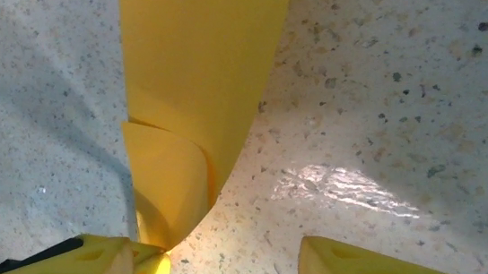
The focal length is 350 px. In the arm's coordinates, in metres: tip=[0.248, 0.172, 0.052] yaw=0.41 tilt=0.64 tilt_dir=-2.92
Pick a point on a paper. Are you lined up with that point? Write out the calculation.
Paper: pixel (200, 22)
Going straight down, the gripper lands at: (286, 186)
Offset right in the picture ≈ -0.033 m
Offset up in the picture ≈ 0.056 m
Picture right, in the arm's axes = (cos(yaw), sin(yaw)) = (cos(0.41), sin(0.41)) = (0.917, 0.399)
Picture up, in the arm's axes = (-sin(yaw), cos(yaw)) = (-0.399, 0.917)
Move = offset right × picture right + offset up × picture up = -0.033 × (0.917, 0.399) + 0.056 × (-0.399, 0.917) = (-0.053, 0.038) m
New position = tip + move = (0.248, 0.172) + (-0.053, 0.038) = (0.195, 0.210) m
Length of the move = √((-0.053)² + 0.038²) = 0.065 m
Lined up (within 0.02 m)? 0.065 ≥ 0.02, so no
